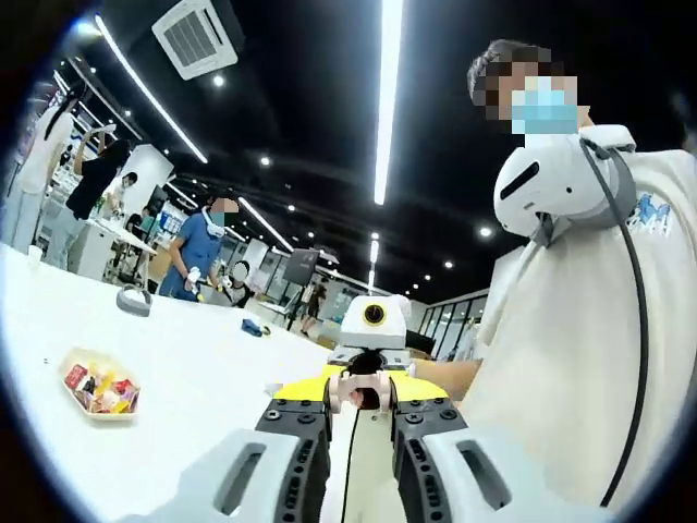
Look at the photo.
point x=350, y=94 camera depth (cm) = 164.5
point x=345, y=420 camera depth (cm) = 67.9
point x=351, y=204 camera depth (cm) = 356.2
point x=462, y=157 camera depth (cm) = 189.8
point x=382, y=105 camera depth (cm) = 140.6
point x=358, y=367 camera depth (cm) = 24.0
